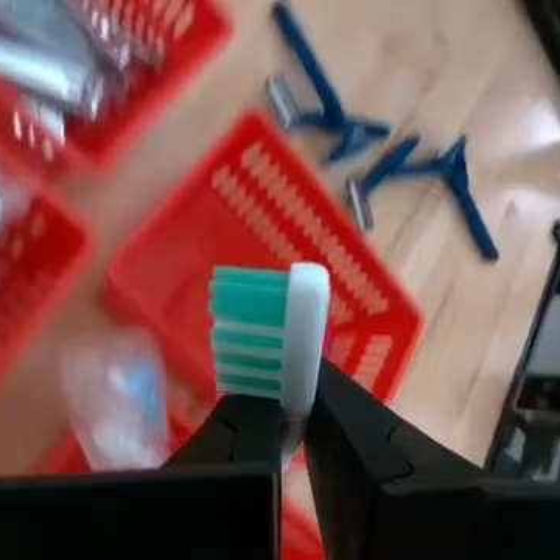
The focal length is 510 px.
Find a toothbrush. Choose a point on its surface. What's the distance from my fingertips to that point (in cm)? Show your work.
Where the fingertips would meet: pixel (291, 373), depth: about 11.0 cm
Toothbrush: pixel (266, 302), depth: about 7.9 cm
Forward = object depth - fingertip depth = 7.9 - 11.0 = -3.1 cm
Right of the fingertips: about -0.7 cm
Down from the fingertips: about -1.6 cm
Distance = sqrt(forward^2 + right^2 + down^2) = sqrt((-3.1)^2 + (-0.7)^2 + (-1.6)^2) = 3.6 cm
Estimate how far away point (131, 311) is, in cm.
19.6
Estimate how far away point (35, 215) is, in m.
0.180
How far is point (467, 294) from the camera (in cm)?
41.8
